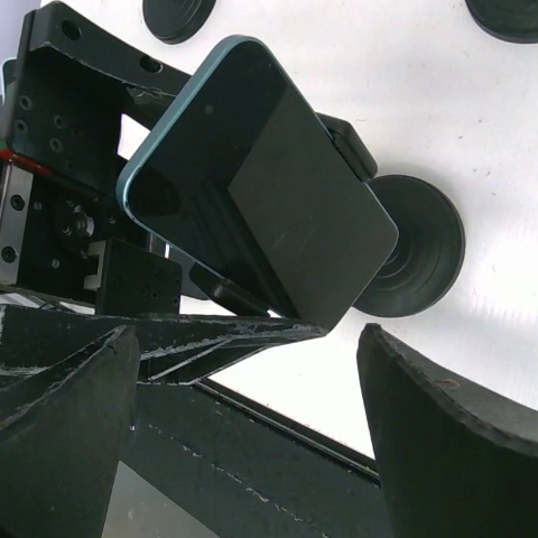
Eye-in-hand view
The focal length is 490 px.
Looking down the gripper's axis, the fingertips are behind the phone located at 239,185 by 2 inches.
